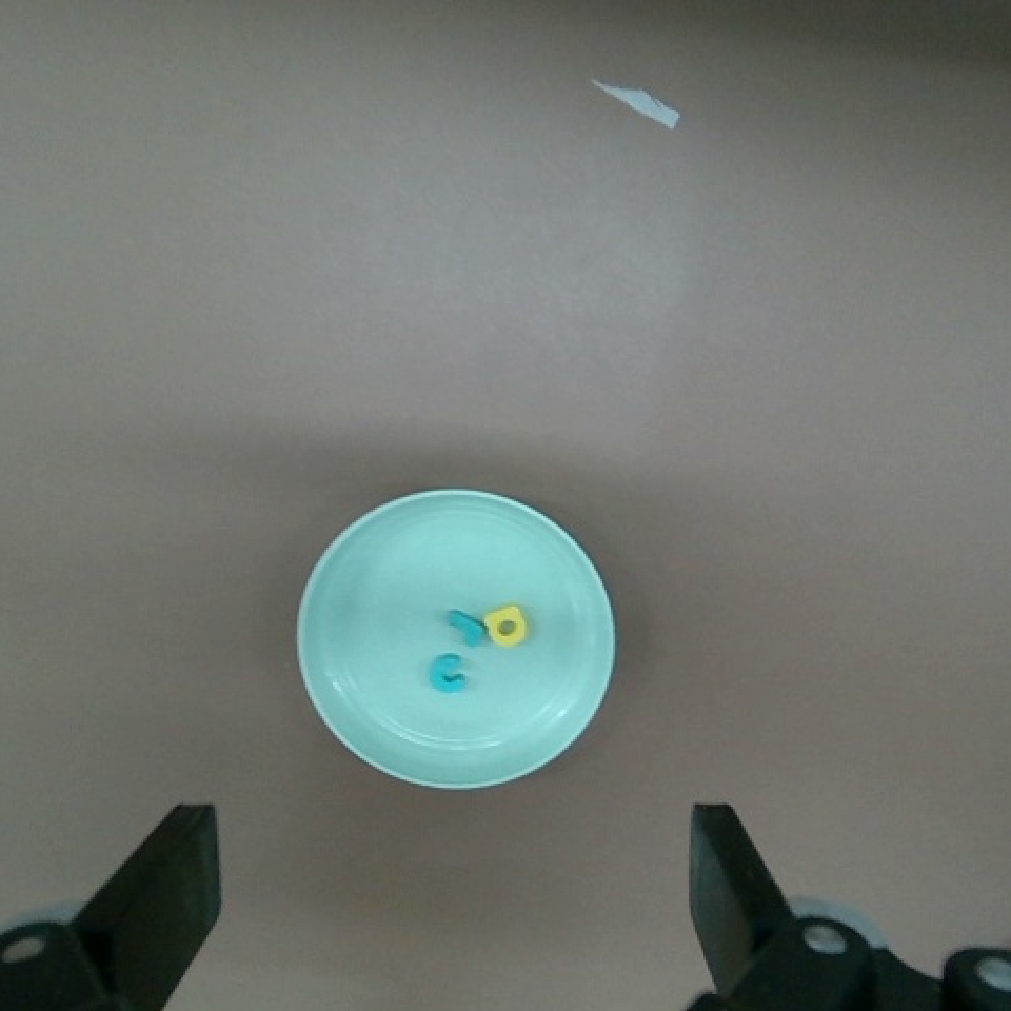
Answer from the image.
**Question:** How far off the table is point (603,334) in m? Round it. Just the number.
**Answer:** 0.00

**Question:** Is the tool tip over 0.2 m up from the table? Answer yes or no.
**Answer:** Yes

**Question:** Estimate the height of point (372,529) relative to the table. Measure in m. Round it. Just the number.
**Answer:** 0.02

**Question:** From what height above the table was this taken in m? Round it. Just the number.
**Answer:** 0.51

